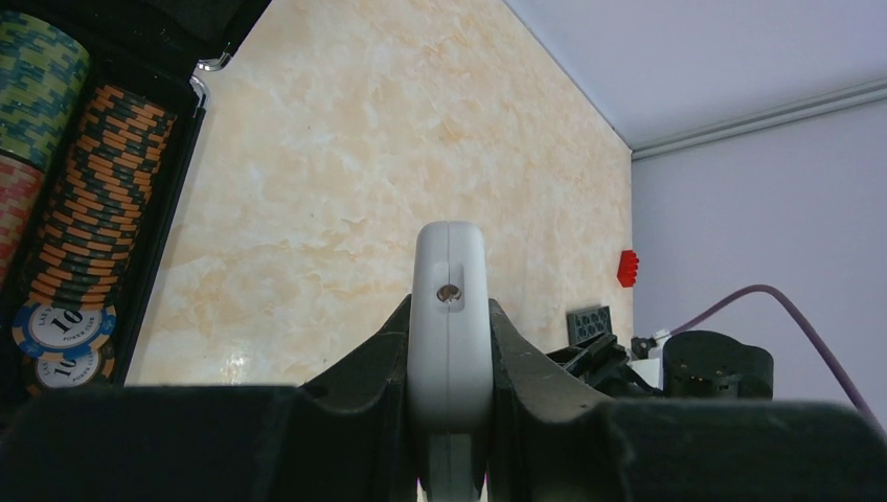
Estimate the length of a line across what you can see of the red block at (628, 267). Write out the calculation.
Physical size ≈ 7.1 cm
Opposite edges: (625, 287), (631, 250)
Apparent size = √((631 - 625)² + (287 - 250)²) = 37 px
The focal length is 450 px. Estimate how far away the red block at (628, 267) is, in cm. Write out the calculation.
Depth = focal length × physical size / apparent size = 450 × 7.1 / 37 = 86.4 cm
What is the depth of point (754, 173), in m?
0.843
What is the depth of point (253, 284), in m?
0.321
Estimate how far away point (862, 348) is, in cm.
66.8
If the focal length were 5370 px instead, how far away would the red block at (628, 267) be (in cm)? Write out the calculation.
Depth = focal length × physical size / apparent size = 5370 × 7.1 / 37 = 1030.5 cm
